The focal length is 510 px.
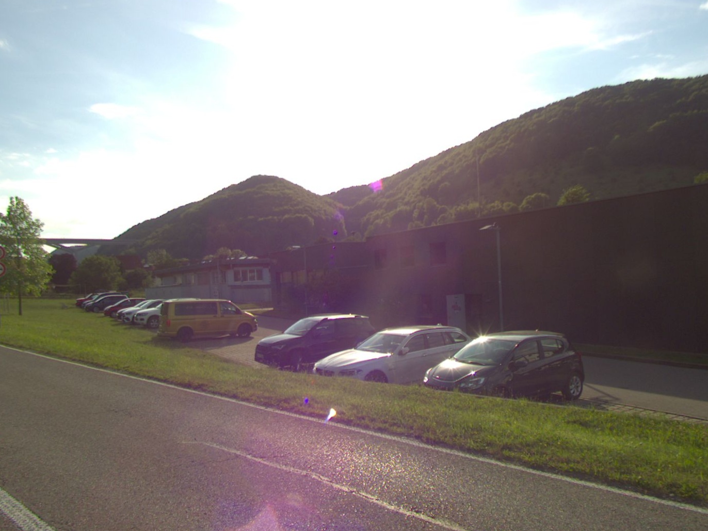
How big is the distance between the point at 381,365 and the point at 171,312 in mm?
14724

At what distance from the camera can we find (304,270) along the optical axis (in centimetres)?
4027

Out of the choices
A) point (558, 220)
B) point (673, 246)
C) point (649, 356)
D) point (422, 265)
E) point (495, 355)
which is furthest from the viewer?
point (422, 265)

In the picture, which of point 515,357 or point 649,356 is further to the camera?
point 649,356

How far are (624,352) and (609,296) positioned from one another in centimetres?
294

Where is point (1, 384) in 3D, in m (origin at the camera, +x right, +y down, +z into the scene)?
(-5.44, 1.78, 7.59)

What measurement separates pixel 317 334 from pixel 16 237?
1117 inches

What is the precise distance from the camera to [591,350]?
1893 centimetres

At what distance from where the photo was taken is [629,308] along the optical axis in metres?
20.1

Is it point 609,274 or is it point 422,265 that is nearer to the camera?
point 609,274

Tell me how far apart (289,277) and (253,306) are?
883cm

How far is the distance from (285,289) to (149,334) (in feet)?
42.0

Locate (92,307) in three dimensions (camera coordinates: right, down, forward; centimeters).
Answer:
(-2550, 399, 4857)

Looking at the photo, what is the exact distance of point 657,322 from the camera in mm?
19313

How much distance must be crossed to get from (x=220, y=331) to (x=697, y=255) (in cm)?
1952

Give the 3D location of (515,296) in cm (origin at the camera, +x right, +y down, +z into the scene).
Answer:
(741, 140, 2426)

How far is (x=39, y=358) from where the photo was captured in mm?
10439

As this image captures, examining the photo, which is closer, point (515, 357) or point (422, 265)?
point (515, 357)

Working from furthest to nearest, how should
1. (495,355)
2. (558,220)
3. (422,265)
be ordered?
(422,265) → (558,220) → (495,355)

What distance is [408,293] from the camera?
30439mm

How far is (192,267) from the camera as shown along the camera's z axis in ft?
225

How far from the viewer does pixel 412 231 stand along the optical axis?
29.8 metres

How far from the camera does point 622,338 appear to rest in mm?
20335
